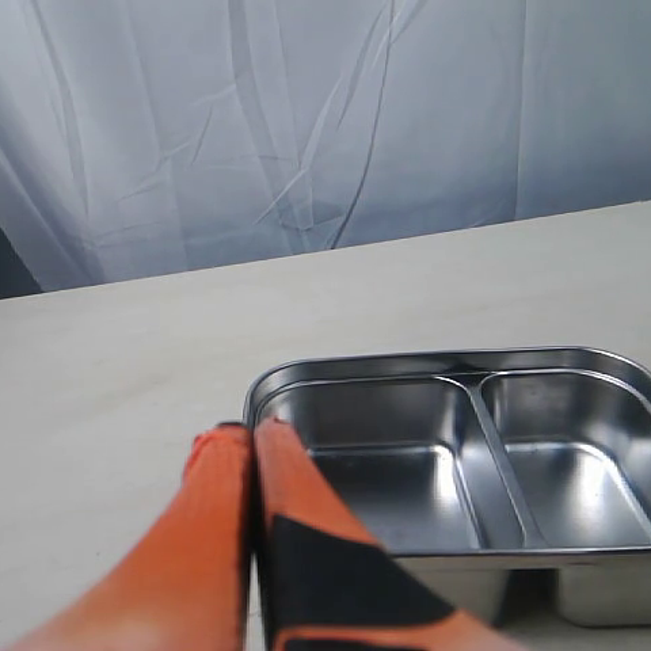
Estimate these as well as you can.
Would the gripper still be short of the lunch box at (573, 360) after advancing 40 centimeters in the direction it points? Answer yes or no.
no
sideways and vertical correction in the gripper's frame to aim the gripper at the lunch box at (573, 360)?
19.0 centimeters to the right, then 10.2 centimeters down
